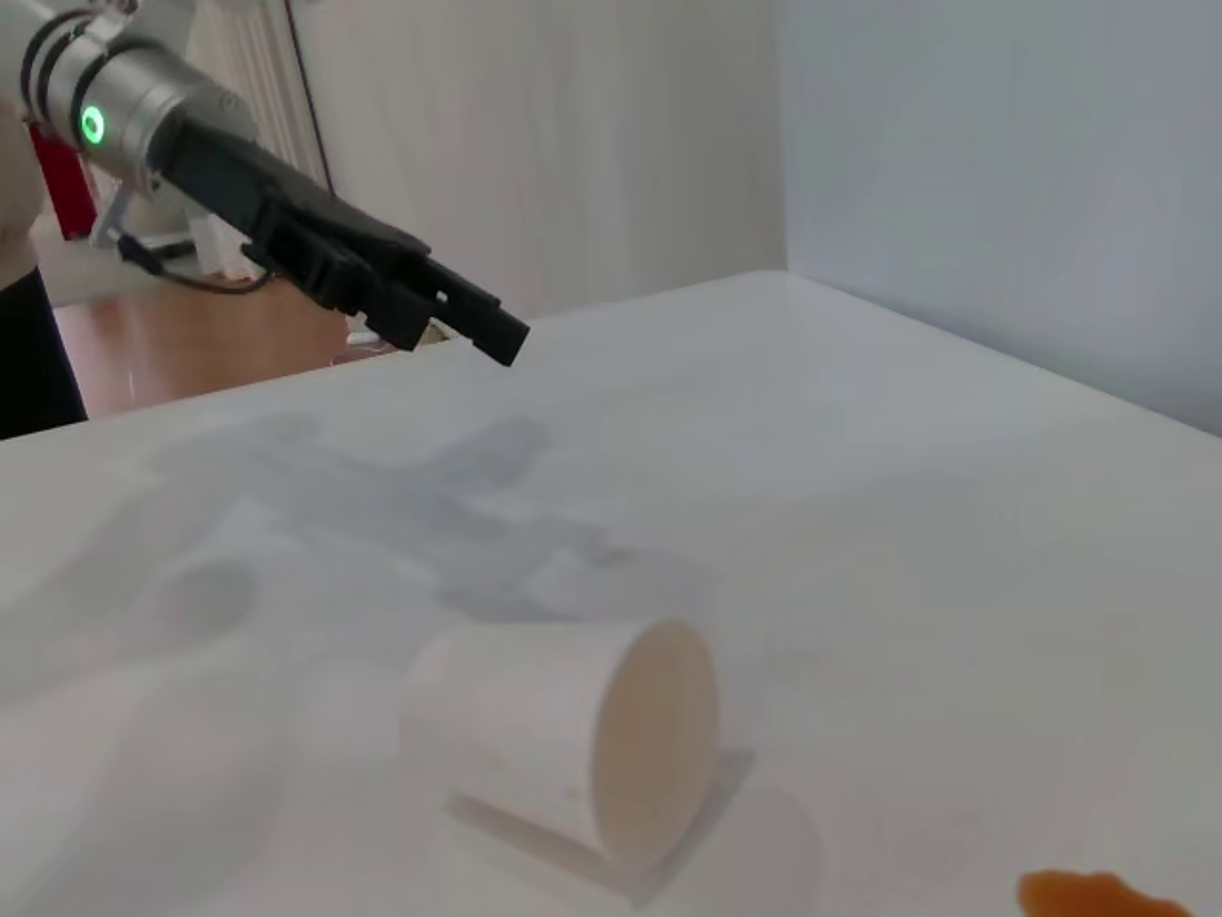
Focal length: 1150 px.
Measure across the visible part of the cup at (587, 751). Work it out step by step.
Actual size: about 9.5 cm
Edges: (414, 757), (719, 748)
Size in the image = sqrt((719 - 414)^2 + (757 - 748)^2) = 305 px
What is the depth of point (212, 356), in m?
2.87
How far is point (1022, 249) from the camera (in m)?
0.66
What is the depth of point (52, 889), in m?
0.36
